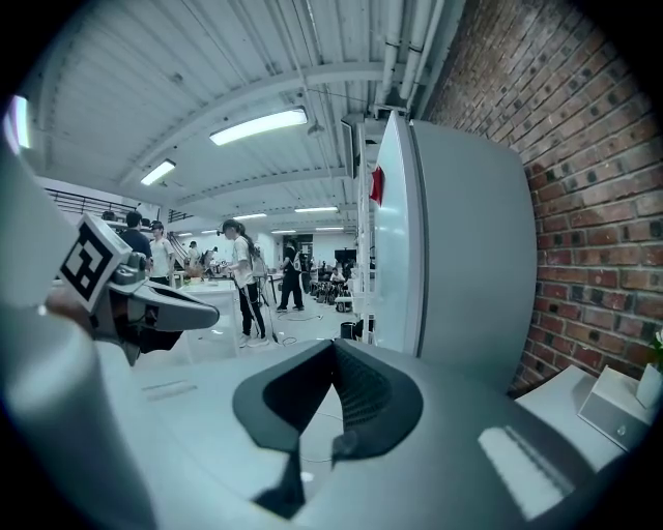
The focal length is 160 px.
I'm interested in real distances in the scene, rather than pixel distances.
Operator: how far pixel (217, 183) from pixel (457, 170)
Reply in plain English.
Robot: Pixel (217, 183) and pixel (457, 170) are 14.3 ft apart.
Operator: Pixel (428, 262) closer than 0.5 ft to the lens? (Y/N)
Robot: N
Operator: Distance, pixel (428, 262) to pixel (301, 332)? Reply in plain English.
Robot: The distance of pixel (428, 262) from pixel (301, 332) is about 7.2 ft.
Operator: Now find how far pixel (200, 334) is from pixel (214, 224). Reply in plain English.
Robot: Taking depth into account, pixel (214, 224) and pixel (200, 334) are 10.6 ft apart.
